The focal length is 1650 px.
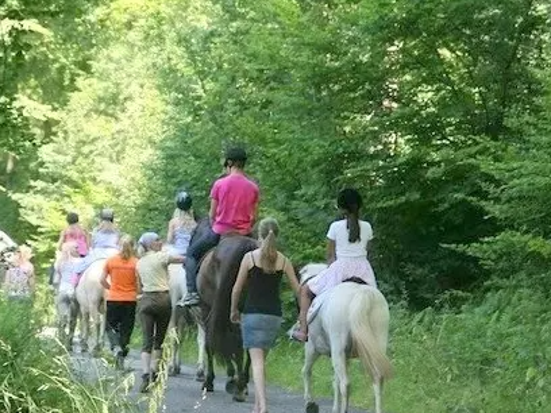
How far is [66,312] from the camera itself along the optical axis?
90.0 feet

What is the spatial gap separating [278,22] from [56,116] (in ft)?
43.3

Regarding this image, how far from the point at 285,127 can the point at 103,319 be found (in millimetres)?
3886

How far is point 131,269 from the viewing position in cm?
2028

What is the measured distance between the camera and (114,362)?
12740 mm

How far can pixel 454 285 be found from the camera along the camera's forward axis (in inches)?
944

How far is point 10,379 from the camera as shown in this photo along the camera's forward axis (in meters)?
11.4

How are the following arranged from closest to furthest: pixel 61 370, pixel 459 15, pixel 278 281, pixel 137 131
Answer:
pixel 61 370 → pixel 278 281 → pixel 459 15 → pixel 137 131

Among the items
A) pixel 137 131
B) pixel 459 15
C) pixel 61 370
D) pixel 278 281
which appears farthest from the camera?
pixel 137 131

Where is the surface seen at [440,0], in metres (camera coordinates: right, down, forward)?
(2.22, -2.76, 22.13)

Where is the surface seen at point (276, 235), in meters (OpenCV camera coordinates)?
(0.01, 0.27, 15.58)

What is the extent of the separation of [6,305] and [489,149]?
9.20 meters

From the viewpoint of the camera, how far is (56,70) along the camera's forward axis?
39.4 m

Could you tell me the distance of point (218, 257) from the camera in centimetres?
1641

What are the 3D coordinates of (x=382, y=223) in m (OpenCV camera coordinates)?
(1.55, 0.24, 23.77)

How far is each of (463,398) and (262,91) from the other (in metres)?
10.9

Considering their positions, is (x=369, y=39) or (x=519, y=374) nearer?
(x=519, y=374)

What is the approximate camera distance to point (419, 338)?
19667 mm

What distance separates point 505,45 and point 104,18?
9.13 m

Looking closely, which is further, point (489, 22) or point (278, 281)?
point (489, 22)

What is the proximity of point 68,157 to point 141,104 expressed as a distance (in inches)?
110

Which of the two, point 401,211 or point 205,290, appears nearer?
point 205,290

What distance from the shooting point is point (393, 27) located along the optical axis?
2238 centimetres
